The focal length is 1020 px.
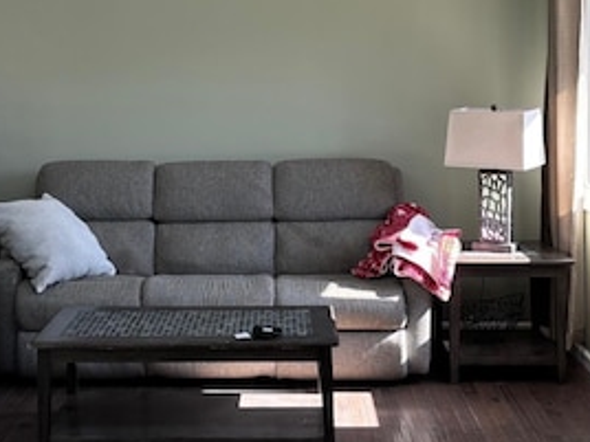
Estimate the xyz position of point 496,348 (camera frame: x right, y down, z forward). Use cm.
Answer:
(98, 61, 510)

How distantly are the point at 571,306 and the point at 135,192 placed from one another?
228cm

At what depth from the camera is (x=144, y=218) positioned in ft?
17.7

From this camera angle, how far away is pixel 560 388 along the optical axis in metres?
4.88

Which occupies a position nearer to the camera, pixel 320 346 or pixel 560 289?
pixel 320 346

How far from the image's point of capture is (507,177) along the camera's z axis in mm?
5097

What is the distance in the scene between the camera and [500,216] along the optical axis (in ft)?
16.8

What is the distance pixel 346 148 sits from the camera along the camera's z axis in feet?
18.6

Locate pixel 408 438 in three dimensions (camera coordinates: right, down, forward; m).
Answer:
(0.45, 0.86, 4.19)

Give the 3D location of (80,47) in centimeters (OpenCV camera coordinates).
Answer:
(-120, -97, 559)

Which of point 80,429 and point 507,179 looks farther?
point 507,179

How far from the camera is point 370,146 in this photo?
5.66m

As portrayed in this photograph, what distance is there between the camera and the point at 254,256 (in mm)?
5288

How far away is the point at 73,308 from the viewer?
171 inches

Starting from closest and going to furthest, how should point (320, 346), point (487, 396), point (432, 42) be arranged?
1. point (320, 346)
2. point (487, 396)
3. point (432, 42)

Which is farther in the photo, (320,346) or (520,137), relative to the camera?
(520,137)

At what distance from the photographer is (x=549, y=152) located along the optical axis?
17.7 ft

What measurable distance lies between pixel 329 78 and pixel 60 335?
2.38m

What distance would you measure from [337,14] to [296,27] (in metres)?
0.24

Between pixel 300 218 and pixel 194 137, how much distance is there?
0.80 metres

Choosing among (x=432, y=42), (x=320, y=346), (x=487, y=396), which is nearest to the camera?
(x=320, y=346)

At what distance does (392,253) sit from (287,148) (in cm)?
103

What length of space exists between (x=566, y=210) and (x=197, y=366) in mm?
1978
